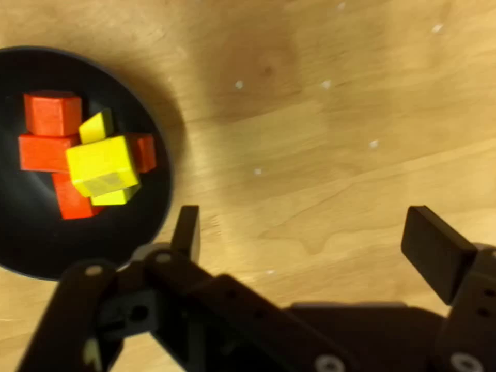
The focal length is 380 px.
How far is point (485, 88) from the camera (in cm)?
32.3
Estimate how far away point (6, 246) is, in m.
0.299
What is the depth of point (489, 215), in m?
0.369
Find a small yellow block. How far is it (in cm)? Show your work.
Pixel: (97, 128)
Edge pixels: (80, 136), (112, 120)
Size in the image = √((112 − 80)² + (136 − 120)²) = 36 px
Actual size ≈ 2.7 cm
Distance = focal length × actual size / size in the image = 380 × 2.7 / 36 = 28.5 cm
